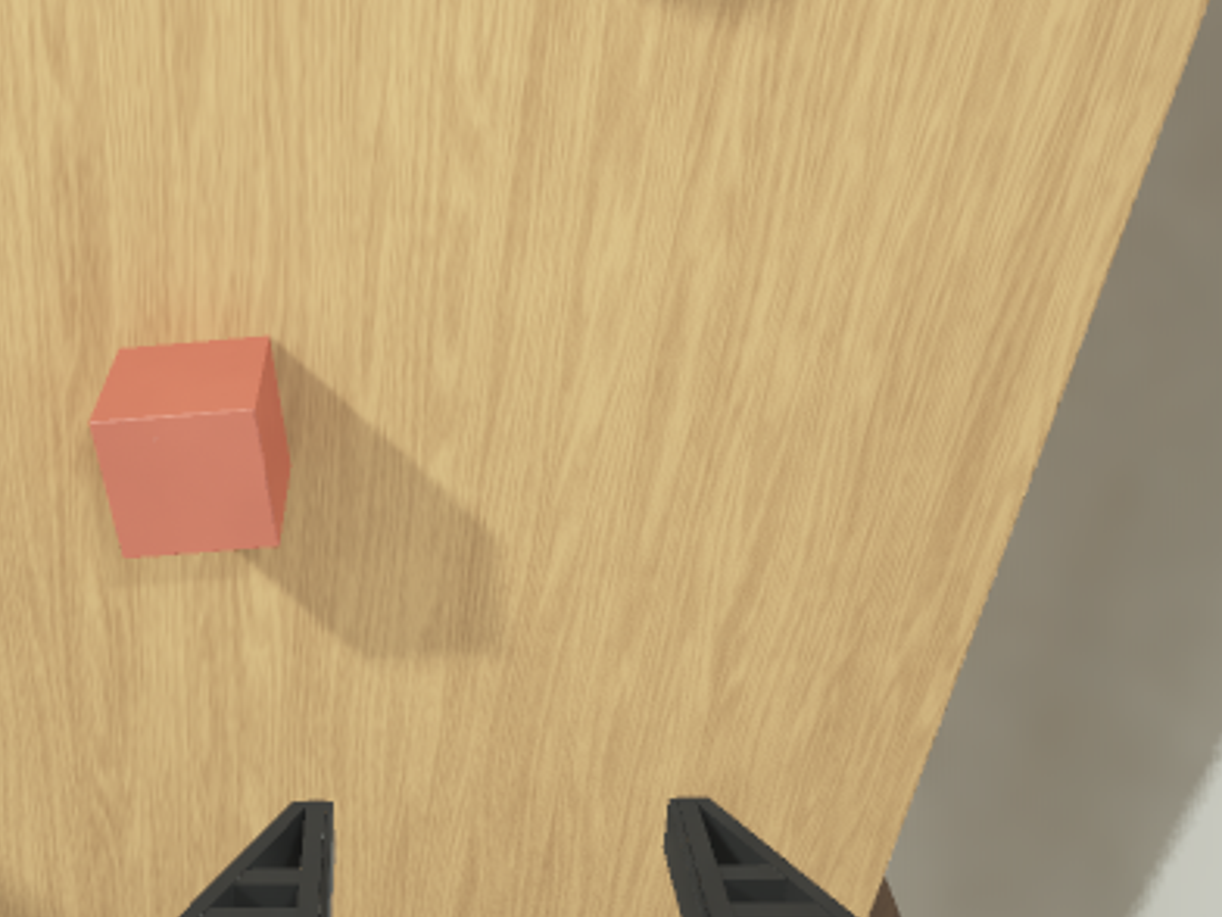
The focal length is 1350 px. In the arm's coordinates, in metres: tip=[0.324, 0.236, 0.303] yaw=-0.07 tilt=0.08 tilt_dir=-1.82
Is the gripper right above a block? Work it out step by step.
Block: at (194, 447)
Where the gripper would land: (438, 24)
Offset right in the image: about -0.075 m
Offset up in the image: about -0.114 m
Image right, in the arm's axes = (cos(yaw), sin(yaw)) = (cos(-0.07), sin(-0.07)) = (0.998, -0.070)
Image up, in the arm's axes = (-sin(yaw), cos(yaw)) = (0.070, 0.998)
Move = offset right * image right + offset up * image up = -0.075 * (0.998, -0.070) + (-0.114) * (0.070, 0.998) = (-0.083, -0.109) m
Goal = tip + move = (0.324, 0.236) + (-0.083, -0.109) = (0.241, 0.127) m
Length of the move = sqrt((-0.083)^2 + (-0.109)^2) = 0.137 m
Lined up (within 0.02 m)? 0.137 >= 0.02, so no
